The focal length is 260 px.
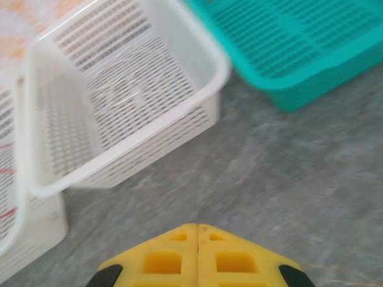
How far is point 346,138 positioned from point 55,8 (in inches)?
21.41

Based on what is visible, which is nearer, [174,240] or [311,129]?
[174,240]

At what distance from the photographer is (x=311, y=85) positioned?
264 mm

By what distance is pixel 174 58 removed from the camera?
446mm

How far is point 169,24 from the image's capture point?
0.414m

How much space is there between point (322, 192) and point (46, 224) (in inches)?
12.82

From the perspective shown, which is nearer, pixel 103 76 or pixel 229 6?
pixel 229 6

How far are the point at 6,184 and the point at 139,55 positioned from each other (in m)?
0.335

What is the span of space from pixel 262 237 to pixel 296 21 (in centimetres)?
32.2

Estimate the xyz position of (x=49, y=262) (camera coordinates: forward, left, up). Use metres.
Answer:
(0.358, 0.197, -0.165)

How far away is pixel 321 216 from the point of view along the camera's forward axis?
0.257m

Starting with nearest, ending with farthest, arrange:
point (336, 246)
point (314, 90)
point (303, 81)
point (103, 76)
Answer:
point (303, 81), point (336, 246), point (314, 90), point (103, 76)

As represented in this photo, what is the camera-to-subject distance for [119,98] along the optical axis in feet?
1.486

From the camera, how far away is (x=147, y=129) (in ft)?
0.840

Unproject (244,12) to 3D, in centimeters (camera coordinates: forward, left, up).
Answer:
(43.9, -9.4, 23.0)

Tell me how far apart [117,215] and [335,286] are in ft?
0.873

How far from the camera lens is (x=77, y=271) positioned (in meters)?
0.336

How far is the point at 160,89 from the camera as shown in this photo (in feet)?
1.390

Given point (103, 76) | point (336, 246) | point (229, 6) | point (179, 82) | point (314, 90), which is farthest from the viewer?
point (103, 76)

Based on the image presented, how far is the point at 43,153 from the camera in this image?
326 mm

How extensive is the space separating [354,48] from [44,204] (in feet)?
1.234

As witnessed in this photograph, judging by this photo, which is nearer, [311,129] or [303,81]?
[303,81]

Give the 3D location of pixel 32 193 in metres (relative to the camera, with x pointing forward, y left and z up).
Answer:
(0.280, 0.172, -0.054)
